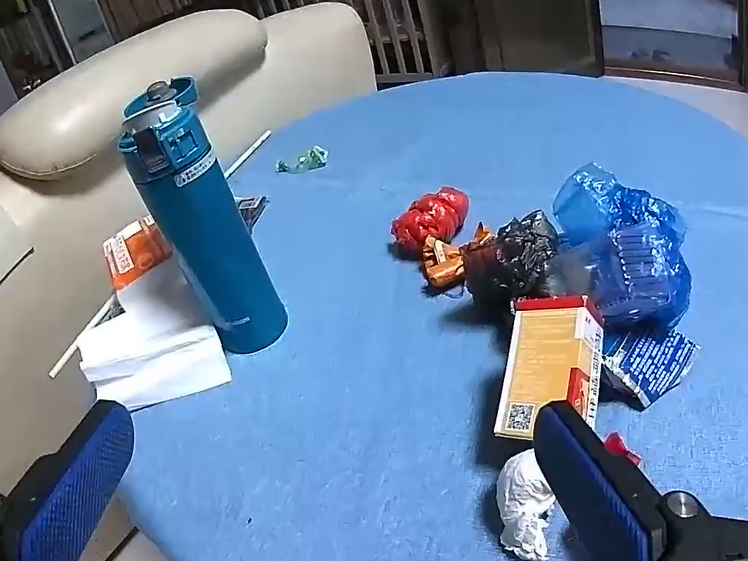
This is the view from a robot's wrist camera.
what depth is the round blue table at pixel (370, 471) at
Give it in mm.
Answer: About 302 millimeters from the camera.
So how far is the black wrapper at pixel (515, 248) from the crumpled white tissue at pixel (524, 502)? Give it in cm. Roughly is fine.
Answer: Approximately 19 centimeters.
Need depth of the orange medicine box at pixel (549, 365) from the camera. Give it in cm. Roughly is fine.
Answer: Its depth is about 25 centimeters.
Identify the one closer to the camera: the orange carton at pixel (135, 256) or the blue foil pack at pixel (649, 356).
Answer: The blue foil pack is the nearer one.
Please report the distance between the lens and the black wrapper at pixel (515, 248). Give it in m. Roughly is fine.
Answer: It's roughly 0.34 meters from the lens.
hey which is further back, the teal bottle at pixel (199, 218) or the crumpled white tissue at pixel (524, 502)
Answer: The more distant is the teal bottle.
